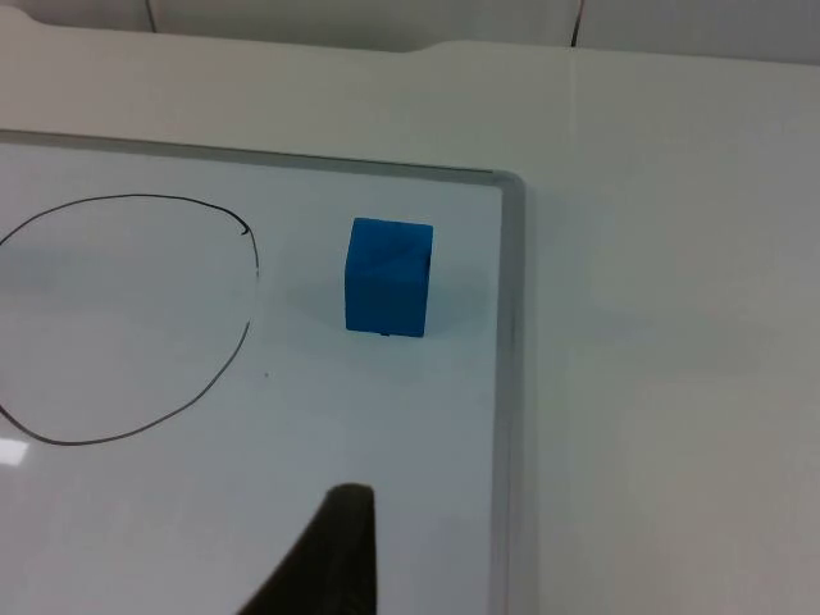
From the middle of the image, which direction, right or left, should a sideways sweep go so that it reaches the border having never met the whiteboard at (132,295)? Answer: right
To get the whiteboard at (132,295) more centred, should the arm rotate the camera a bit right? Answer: no
